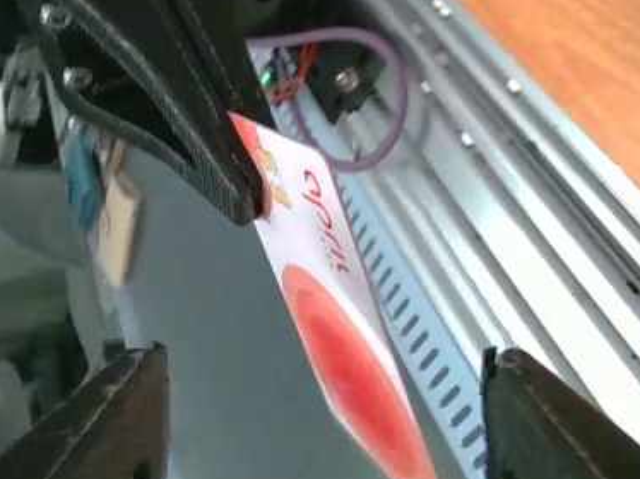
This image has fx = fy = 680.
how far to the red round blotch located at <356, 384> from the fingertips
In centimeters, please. I'd put it at 3.3 centimeters.
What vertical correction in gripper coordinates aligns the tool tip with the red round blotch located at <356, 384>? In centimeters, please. It's 2.4 centimeters down in the gripper's frame.
